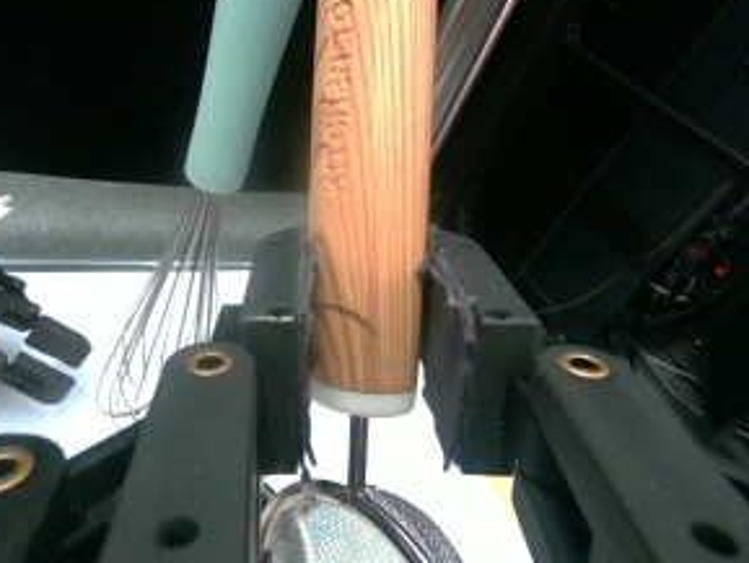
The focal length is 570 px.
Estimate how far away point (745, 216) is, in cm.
163.0
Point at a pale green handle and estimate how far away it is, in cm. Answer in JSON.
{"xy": [213, 154], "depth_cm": 18.9}
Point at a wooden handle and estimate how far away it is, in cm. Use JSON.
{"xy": [374, 9], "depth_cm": 9.3}
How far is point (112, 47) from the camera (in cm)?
110.7
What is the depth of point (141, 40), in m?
1.117
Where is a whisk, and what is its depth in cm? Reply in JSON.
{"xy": [252, 37], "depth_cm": 16.5}
